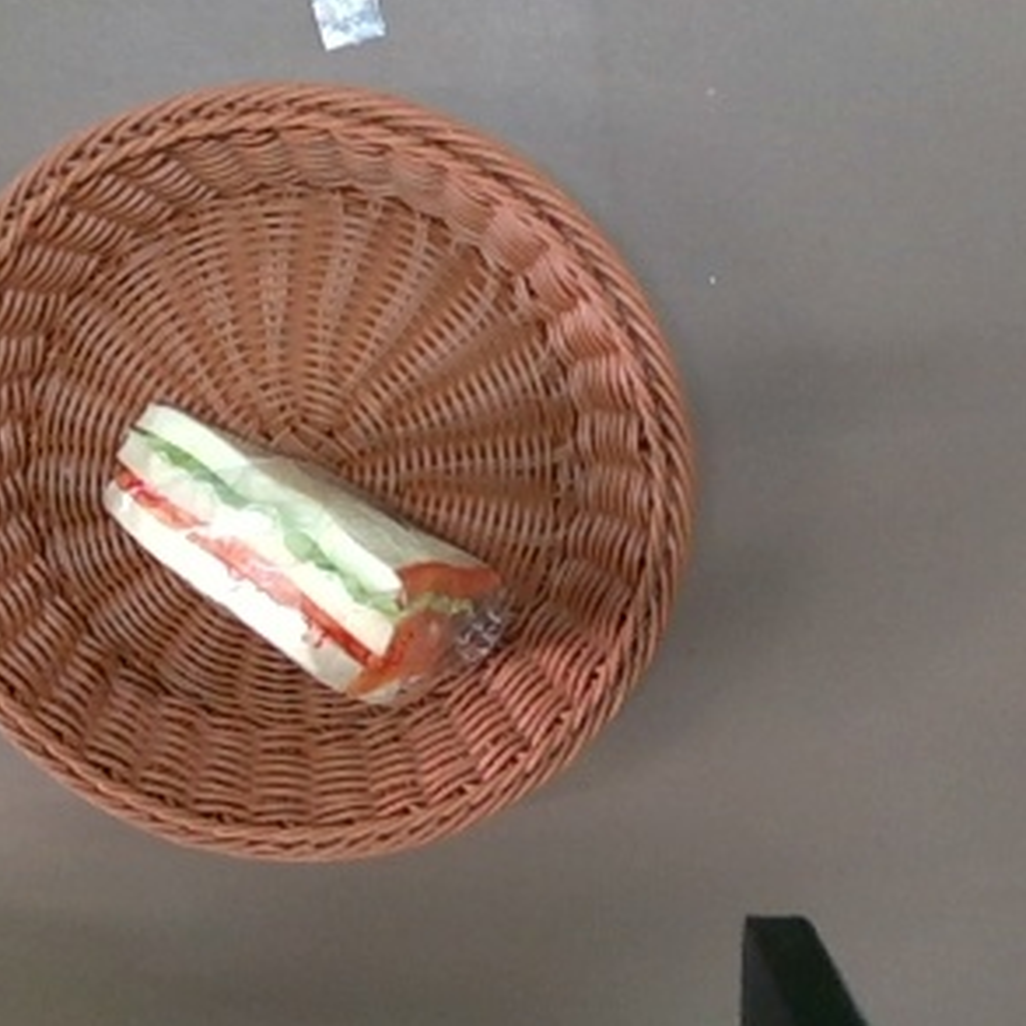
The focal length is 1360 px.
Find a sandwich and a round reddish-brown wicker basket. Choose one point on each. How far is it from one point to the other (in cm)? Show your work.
Sandwich: at (302, 555), depth ≈ 45.4 cm
Round reddish-brown wicker basket: at (355, 250), depth ≈ 52.1 cm
Offset in the image plane ≈ 11.2 cm
Depth offset = 52.1 - 45.4 = 6.7 cm
Total distance = √(offset in the image plane² + depth offset²) = √(11.2² + 6.7²) = 13.1 cm
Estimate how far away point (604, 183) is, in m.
0.528
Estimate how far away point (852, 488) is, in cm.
54.9
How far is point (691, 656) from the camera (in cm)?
56.5
